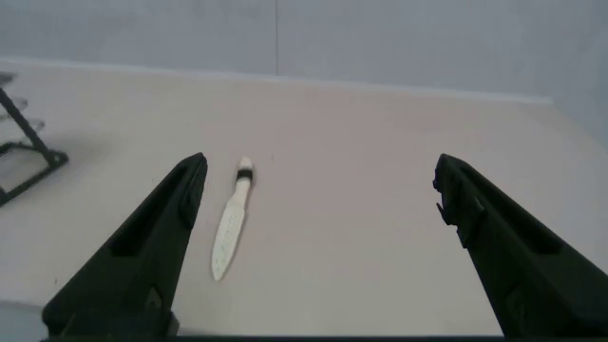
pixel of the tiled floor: Not in view.
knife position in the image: column 233, row 218
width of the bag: Not in view.
